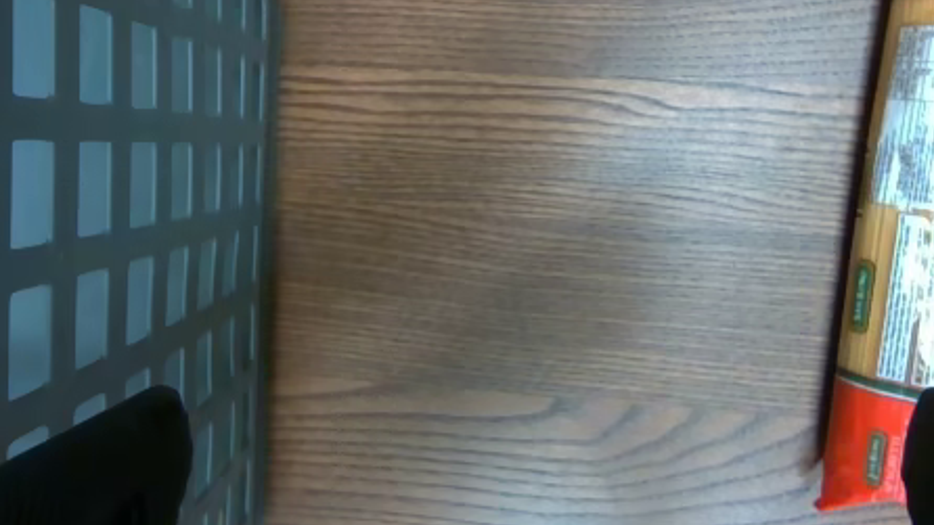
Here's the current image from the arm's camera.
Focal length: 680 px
if the hand moves 3.3 inches straight ahead, does it still fall short of the grey basket at (74, 26)
yes

My fingers vs the grey basket at (74, 26): how far apart, left to right, in inches? Count left as positive.
+5.2

in gripper-cam coordinates, is the grey basket at (74, 26) an up move or a down move?
up

